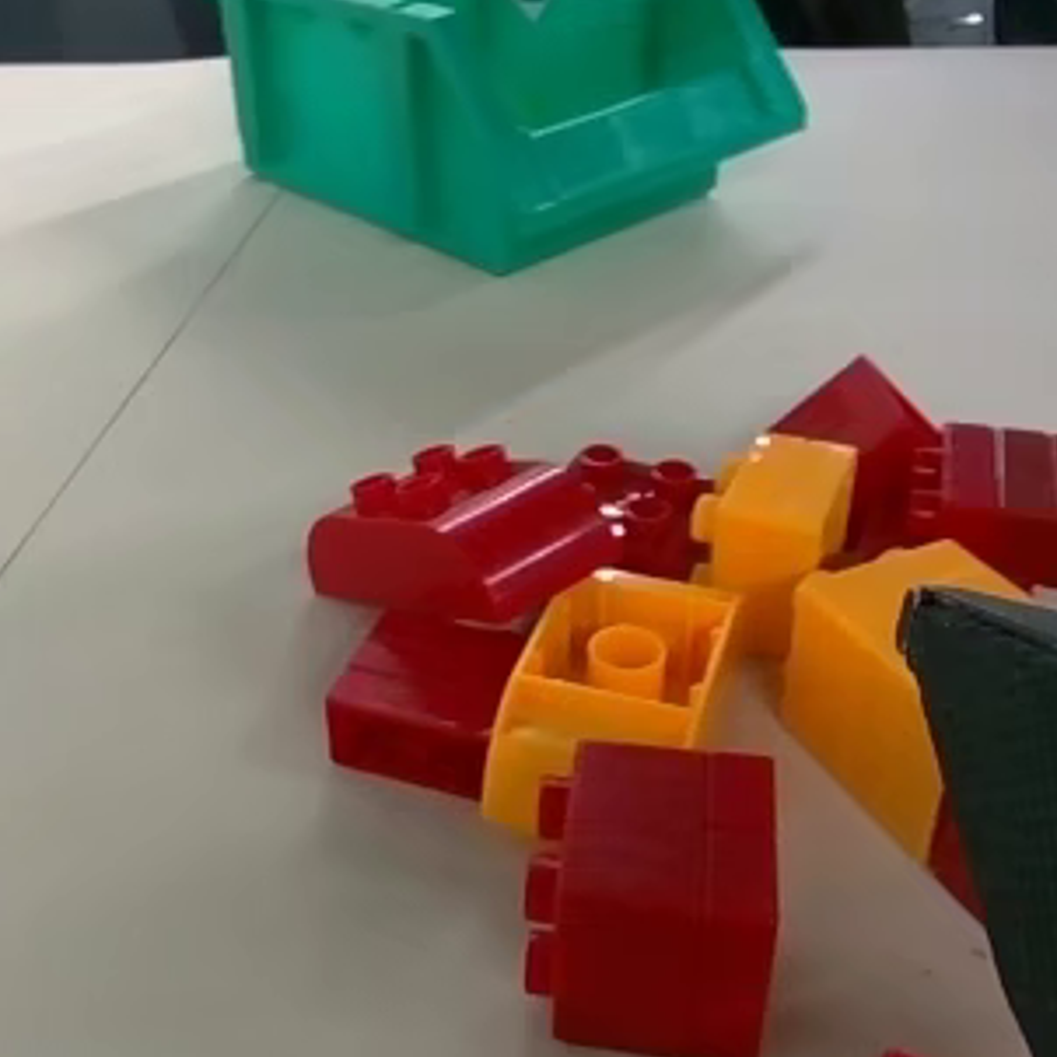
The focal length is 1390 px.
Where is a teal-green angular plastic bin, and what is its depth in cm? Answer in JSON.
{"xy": [495, 124], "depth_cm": 46.4}
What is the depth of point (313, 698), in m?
0.307
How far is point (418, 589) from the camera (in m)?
0.295
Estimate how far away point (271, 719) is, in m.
0.303
